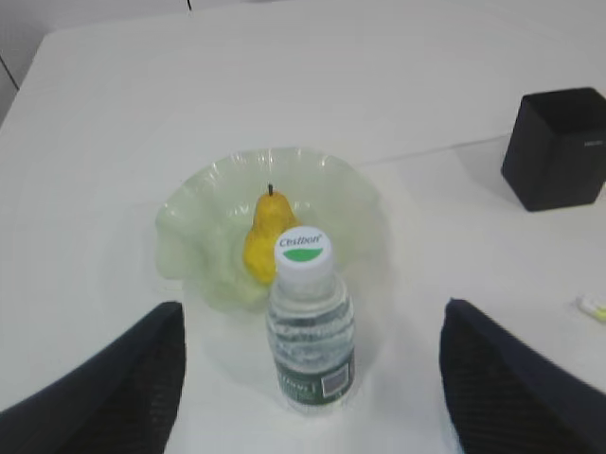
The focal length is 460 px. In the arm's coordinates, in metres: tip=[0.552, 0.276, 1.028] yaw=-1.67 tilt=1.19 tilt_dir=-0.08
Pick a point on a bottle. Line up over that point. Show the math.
Bottle: pixel (310, 331)
Spot straight below the gripper: below the image
Offset right in the image ≈ -0.005 m
Offset up in the image ≈ 0.089 m
Image right, in the arm's axes = (cos(yaw), sin(yaw)) = (cos(-1.67), sin(-1.67)) = (-0.099, -0.995)
Image up, in the arm's axes = (-sin(yaw), cos(yaw)) = (0.995, -0.099)
Move = offset right * image right + offset up * image up = -0.005 * (-0.099, -0.995) + 0.089 * (0.995, -0.099) = (0.089, -0.004) m
New position = tip + move = (0.552, 0.276) + (0.089, -0.004) = (0.641, 0.272) m
Length of the move = sqrt(0.089^2 + (-0.004)^2) = 0.089 m
Lined up before the move (within 0.02 m)? 0.089 >= 0.02, so no
